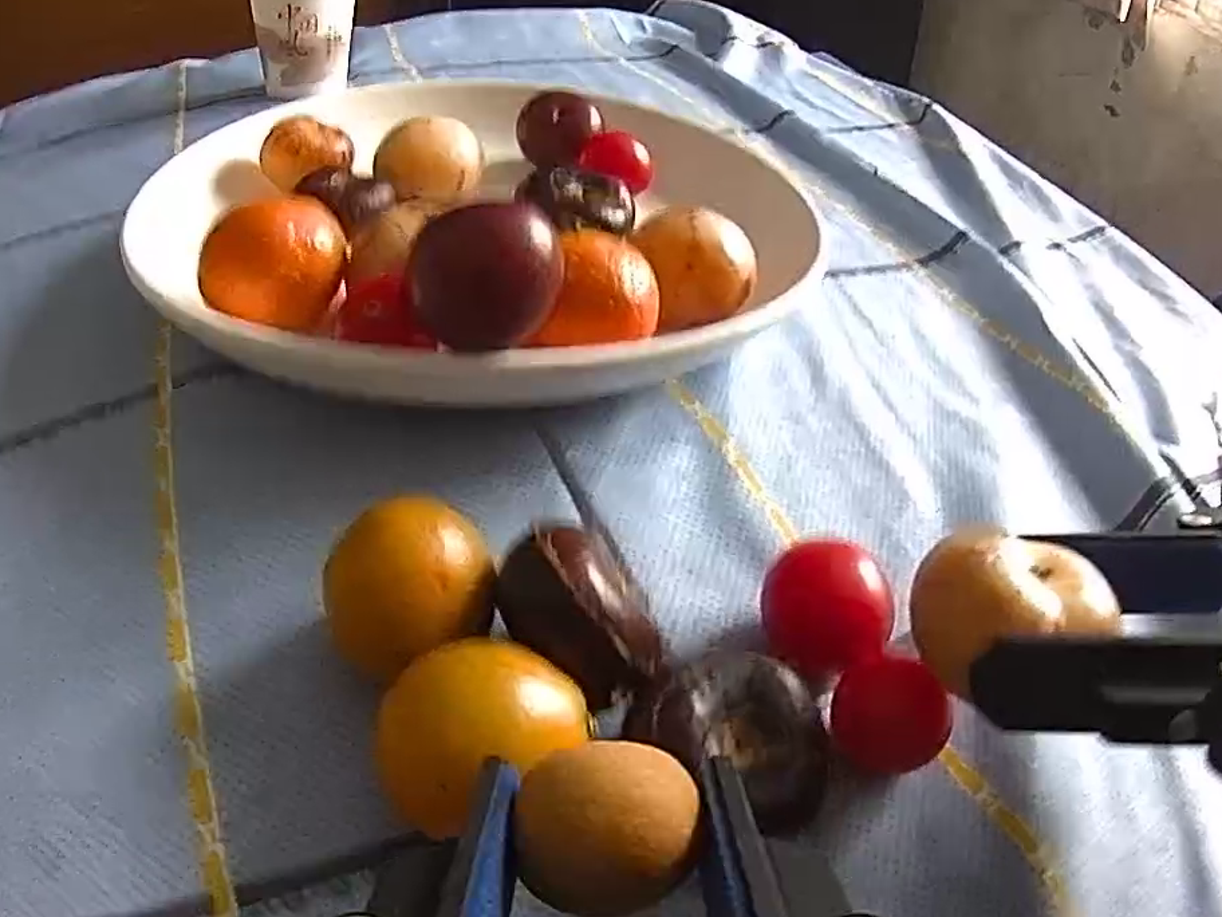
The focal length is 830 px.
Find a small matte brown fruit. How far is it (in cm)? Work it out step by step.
Position in the image: (611, 831)
Endpoints: (516, 829), (700, 829)
Span in pixels = 700 - 516 = 184 px
Physical span: about 2.5 cm
Depth = focal length * physical span / span in pixels = 830 * 2.5 / 184 = 11.3 cm
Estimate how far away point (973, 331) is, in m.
0.308
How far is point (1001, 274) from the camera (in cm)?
32.1
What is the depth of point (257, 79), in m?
0.445
